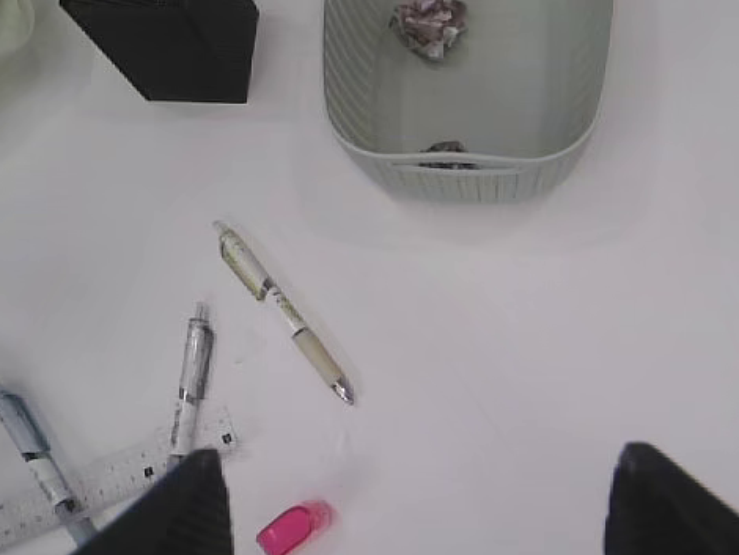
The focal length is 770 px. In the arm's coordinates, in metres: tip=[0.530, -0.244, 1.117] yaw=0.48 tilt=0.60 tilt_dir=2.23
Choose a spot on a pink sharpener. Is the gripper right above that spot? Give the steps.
Pink sharpener: pixel (308, 518)
Going straight down, the gripper lands at: (473, 440)
Error right in the image ≈ -0.089 m
Error up in the image ≈ -0.039 m
Image right, in the arm's axes = (cos(yaw), sin(yaw)) = (cos(0.48), sin(0.48)) = (0.887, 0.462)
Image up, in the arm's axes = (-sin(yaw), cos(yaw)) = (-0.462, 0.887)
Move = error right * image right + error up * image up = -0.089 * (0.887, 0.462) + (-0.039) * (-0.462, 0.887) = (-0.061, -0.076) m
Goal = tip + move = (0.530, -0.244) + (-0.061, -0.076) = (0.469, -0.320) m
Distance to move = sqrt((-0.061)^2 + (-0.076)^2) = 0.097 m
Lined up (within 0.02 m)? 0.097 >= 0.02, so no
